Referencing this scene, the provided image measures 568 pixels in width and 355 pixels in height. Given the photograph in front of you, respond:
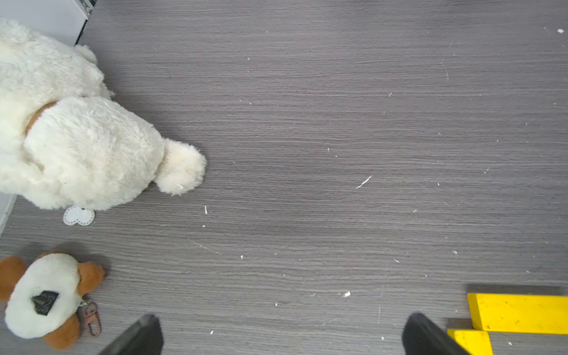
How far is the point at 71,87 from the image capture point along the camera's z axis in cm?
27.3

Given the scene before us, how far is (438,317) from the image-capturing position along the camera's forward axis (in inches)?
9.85

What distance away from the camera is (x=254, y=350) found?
0.24 metres

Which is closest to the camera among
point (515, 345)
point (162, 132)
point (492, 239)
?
point (515, 345)

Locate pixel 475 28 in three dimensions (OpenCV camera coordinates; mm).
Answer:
(278, -203, 388)

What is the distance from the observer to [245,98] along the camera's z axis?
35.5 centimetres

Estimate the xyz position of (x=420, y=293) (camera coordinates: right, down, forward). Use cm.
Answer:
(13.7, 11.0, 25.9)

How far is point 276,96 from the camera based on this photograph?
355 millimetres

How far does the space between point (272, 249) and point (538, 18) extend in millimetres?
495

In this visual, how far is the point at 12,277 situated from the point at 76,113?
0.566ft

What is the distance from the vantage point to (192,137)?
1.098 ft

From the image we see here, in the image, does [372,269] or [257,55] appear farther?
[257,55]

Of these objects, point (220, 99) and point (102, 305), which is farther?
point (220, 99)

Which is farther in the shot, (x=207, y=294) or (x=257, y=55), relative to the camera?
(x=257, y=55)

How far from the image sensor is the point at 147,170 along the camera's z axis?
268 mm

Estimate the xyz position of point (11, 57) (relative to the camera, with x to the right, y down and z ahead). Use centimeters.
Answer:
(-28.2, -11.6, 25.8)

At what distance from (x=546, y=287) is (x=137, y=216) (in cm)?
44.2

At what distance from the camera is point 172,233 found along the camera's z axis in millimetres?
289

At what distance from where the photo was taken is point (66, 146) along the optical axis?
0.22 m

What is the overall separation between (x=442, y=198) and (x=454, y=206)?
0.54 inches

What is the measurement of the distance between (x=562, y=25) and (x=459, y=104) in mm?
215

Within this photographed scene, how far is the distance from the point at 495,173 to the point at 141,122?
40.7 cm

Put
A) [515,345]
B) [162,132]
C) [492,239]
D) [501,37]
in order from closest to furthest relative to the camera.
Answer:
[515,345] → [492,239] → [162,132] → [501,37]
